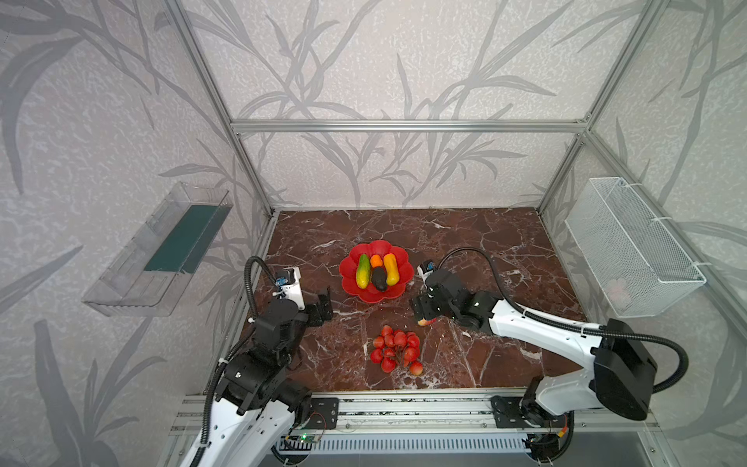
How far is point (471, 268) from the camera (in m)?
1.058
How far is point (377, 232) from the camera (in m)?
1.156
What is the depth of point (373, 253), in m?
1.064
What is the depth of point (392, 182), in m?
1.182
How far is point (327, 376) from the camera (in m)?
0.815
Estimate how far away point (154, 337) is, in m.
0.692
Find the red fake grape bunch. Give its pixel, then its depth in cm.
(393, 348), 83.8 cm
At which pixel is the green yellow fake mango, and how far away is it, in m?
(363, 269), 0.997 m
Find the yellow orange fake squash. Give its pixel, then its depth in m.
(393, 277), 0.980 m
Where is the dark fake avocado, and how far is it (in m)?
(379, 275), 0.978 m
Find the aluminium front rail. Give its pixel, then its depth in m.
(358, 411), 0.766 m
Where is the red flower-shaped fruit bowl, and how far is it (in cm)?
(348, 269), 101.4 cm
